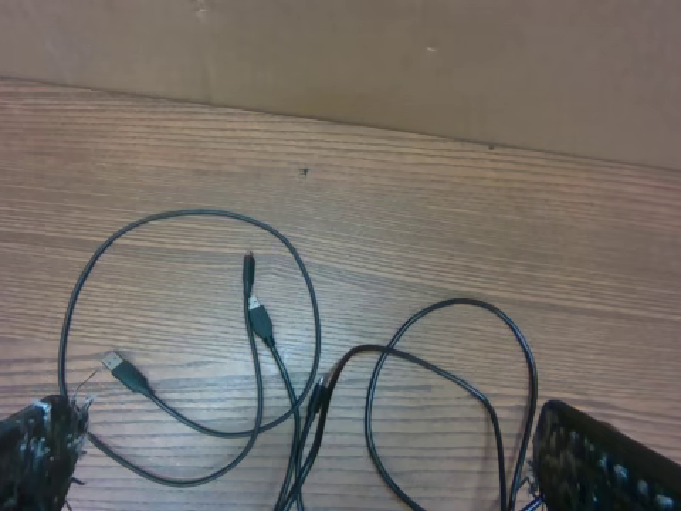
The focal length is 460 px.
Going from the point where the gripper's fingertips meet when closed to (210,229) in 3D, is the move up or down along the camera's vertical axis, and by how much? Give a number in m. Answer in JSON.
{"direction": "up", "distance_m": 0.059}

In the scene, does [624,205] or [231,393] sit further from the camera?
[624,205]

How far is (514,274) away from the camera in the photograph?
0.451 metres

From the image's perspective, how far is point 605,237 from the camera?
18.85 inches

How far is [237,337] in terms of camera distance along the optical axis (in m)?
0.395

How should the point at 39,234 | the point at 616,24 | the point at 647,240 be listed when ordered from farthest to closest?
the point at 647,240, the point at 39,234, the point at 616,24

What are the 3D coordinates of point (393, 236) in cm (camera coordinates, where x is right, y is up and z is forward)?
(5.1, 1.9, 44.8)

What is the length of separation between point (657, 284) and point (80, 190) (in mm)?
567

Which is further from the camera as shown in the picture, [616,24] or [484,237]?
[484,237]

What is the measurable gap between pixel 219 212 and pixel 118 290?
114 millimetres

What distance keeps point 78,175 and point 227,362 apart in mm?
232

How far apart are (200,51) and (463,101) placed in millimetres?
248

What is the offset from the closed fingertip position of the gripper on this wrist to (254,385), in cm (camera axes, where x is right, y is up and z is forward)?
(-6.7, -7.5, 28.9)

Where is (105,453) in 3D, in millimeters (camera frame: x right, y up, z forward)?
(-184, -155, 349)

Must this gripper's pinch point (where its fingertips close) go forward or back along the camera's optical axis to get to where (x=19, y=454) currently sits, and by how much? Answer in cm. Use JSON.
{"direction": "back", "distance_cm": 2.4}

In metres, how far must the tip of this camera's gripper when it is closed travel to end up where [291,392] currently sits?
0.302

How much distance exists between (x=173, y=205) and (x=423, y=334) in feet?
0.856

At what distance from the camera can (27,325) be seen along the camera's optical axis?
0.373m

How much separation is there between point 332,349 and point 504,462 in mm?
170

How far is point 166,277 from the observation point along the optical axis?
0.404 meters

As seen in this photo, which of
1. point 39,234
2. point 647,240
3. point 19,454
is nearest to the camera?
point 19,454

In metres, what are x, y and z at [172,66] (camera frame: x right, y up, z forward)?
(-0.159, 0.179, 0.423)

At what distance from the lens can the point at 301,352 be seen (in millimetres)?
398

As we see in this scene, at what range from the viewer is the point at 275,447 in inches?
14.57

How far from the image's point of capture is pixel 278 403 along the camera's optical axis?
1.252ft

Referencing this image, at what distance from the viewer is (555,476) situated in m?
0.091

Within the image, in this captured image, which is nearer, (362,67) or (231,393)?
(231,393)
